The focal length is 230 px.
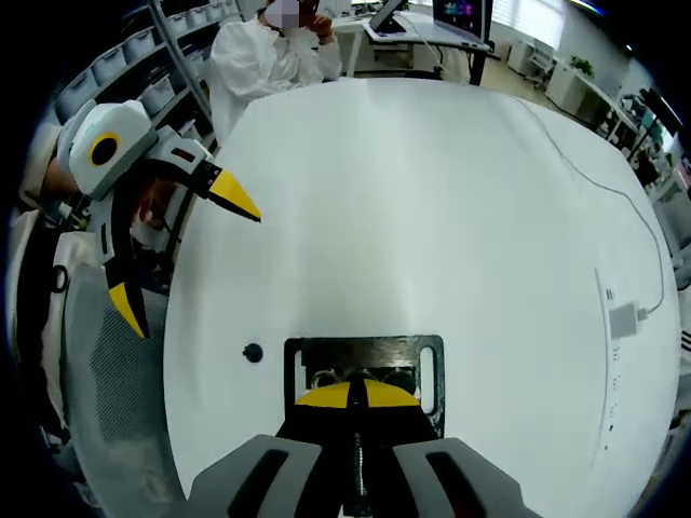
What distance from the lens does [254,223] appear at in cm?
24.4

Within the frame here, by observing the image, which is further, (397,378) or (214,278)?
(214,278)

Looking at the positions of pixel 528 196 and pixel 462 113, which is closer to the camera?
pixel 528 196

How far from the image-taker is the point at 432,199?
233 millimetres

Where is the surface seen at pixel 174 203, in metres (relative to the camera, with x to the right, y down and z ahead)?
(-1.245, -0.492, 1.144)

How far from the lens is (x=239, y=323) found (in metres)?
0.21

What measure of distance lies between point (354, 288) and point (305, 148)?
21.7 cm

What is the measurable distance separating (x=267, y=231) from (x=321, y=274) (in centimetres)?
8.5

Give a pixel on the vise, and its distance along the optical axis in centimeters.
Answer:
(365, 350), 14.7 centimeters

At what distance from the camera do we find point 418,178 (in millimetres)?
244

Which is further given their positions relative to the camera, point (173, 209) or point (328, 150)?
point (173, 209)

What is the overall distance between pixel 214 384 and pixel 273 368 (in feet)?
0.26

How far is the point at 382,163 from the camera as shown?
0.26 metres

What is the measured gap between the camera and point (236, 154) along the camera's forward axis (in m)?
0.30

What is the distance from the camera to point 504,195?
0.23 meters

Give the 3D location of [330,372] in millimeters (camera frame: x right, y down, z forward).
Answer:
(-17, 65, 142)

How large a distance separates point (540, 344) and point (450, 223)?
0.16m

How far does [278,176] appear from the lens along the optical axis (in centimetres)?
26.7
